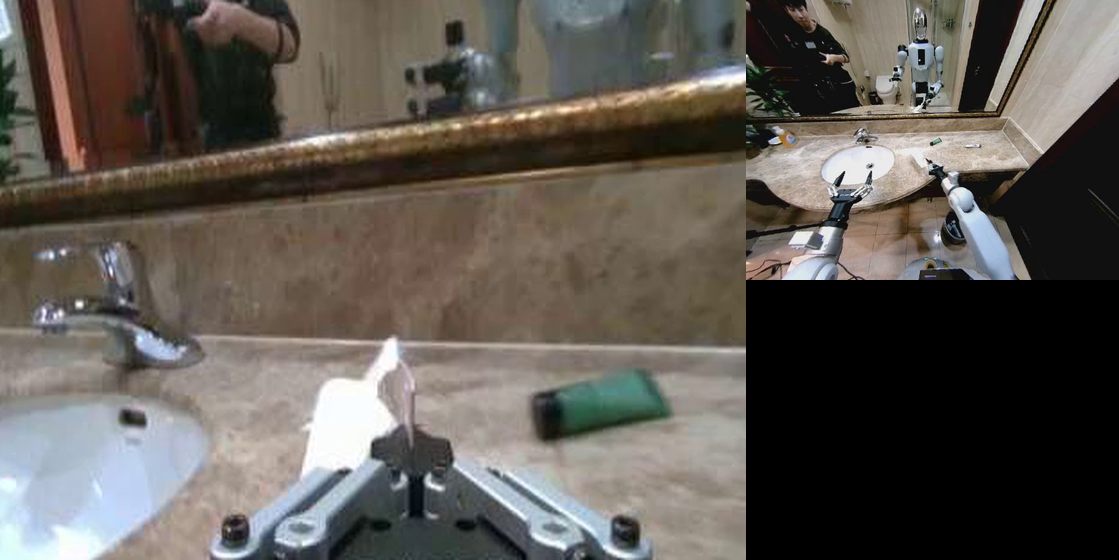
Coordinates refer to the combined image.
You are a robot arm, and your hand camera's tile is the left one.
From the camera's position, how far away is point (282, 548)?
12.7 centimetres

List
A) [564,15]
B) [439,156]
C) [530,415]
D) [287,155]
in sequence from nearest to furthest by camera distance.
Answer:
[530,415] < [439,156] < [287,155] < [564,15]

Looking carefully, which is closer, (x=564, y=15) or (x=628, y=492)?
(x=628, y=492)

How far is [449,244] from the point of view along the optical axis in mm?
596

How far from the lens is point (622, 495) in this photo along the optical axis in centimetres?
36.1

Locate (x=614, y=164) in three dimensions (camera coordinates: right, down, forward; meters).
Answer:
(0.217, -0.078, 0.518)

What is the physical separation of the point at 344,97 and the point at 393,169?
7.494 feet

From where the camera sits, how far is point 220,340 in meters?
0.734

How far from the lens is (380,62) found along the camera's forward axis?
313.9cm

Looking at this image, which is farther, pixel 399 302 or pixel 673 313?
pixel 399 302

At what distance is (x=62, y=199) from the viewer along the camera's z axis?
32.34 inches

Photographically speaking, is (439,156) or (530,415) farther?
(439,156)

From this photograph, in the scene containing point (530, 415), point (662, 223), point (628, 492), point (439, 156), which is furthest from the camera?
point (439, 156)

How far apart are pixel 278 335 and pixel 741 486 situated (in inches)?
19.43

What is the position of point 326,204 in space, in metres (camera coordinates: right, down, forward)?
(-0.052, -0.063, 0.653)

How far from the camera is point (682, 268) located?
50.6 cm

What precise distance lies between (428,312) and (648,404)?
0.244 metres

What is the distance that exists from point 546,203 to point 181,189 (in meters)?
0.442

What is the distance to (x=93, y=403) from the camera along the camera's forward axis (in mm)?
668

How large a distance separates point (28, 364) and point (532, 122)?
27.15 inches

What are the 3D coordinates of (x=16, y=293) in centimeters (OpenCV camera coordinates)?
(-56.0, 1.7, 91.9)

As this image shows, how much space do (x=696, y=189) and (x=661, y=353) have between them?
11.2cm

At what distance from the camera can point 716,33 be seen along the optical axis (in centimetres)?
126.4
